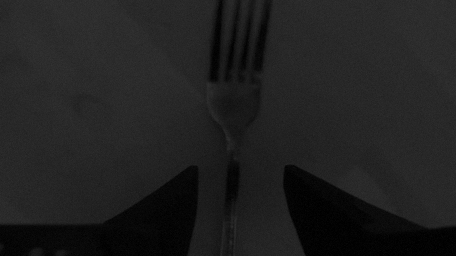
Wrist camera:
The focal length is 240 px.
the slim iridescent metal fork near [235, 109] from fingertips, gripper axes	3 mm left, then 29 mm up, then 5 mm forward
